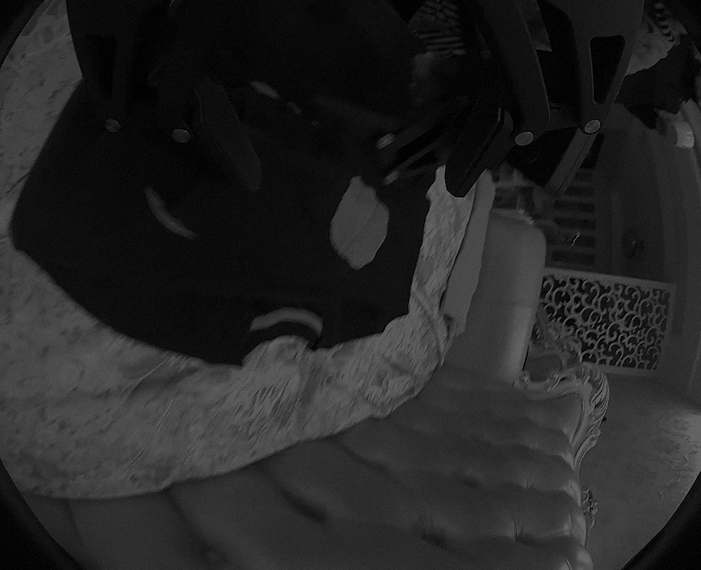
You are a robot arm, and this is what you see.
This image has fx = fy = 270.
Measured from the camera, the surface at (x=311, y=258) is 185 mm away.
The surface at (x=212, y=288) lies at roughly 130 mm from the camera.
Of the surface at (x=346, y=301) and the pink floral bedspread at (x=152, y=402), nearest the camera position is the pink floral bedspread at (x=152, y=402).
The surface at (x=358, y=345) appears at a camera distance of 318 mm.
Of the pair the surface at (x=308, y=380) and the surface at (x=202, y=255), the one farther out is the surface at (x=308, y=380).
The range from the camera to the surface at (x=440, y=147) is 144 mm.
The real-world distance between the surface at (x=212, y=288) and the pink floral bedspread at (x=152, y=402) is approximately 102 mm.
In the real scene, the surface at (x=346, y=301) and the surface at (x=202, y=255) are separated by 142 mm, point to point.
